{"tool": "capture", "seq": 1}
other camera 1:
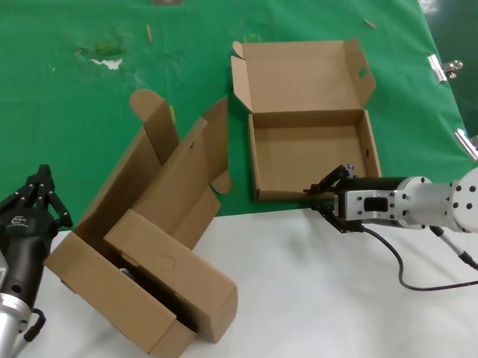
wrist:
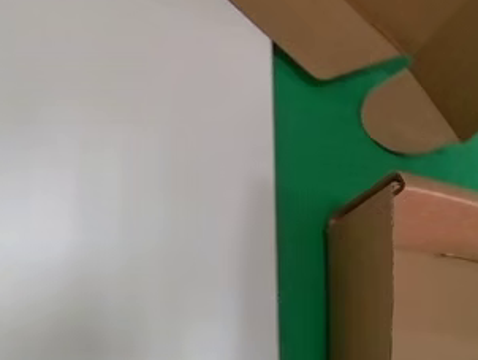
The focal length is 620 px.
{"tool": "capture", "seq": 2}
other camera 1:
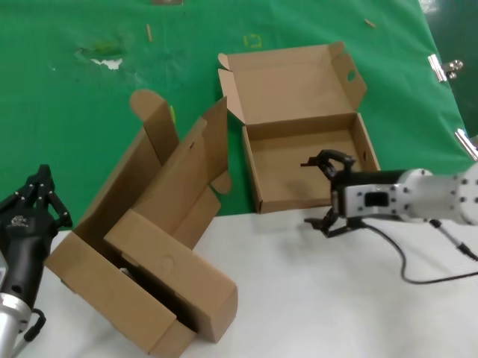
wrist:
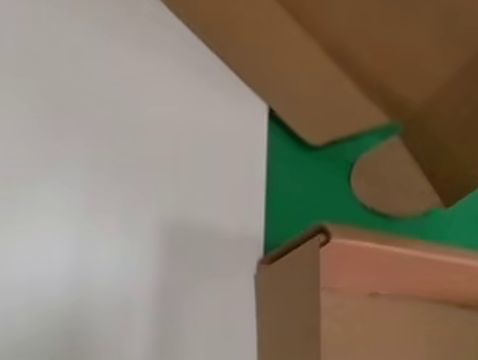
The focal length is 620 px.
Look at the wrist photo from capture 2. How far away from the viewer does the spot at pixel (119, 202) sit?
About 9.8 inches.
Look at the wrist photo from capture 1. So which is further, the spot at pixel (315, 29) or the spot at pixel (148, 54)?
The spot at pixel (315, 29).
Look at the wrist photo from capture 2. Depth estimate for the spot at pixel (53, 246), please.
About 9.1 inches.
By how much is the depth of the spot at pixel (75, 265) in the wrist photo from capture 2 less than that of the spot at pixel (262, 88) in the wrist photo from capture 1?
1.5 inches.
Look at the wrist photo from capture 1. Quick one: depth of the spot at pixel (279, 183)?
About 10.1 inches.
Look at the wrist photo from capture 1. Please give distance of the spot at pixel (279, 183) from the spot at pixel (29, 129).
About 3.7 inches.
